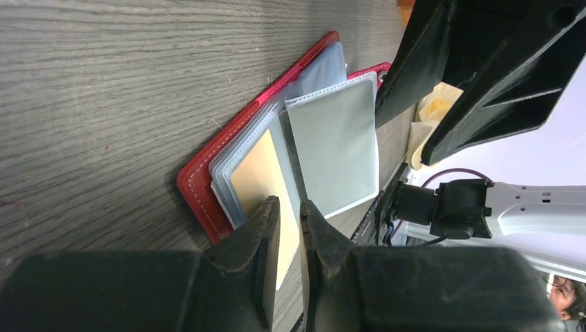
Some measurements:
The spot at pixel <208, 218> has a depth from the camera of 0.12 m.
The spot at pixel <387, 189> appears at a camera distance of 0.49 m.
The distance of the spot at pixel <208, 218> from the spot at pixel <286, 15> is about 0.11 m.
Seen from the camera, the spot at pixel <562, 20> lies at a depth of 0.13 m.
Of the spot at pixel <286, 15> and the spot at pixel <126, 57>, the one nearer the lens is the spot at pixel <126, 57>.
The depth of the spot at pixel <262, 135> is 0.14 m.
The estimated depth of the spot at pixel <63, 249> from the camera is 0.08 m.
The 3D distance between the spot at pixel <63, 249> and the spot at pixel <126, 57> comes to 0.06 m.
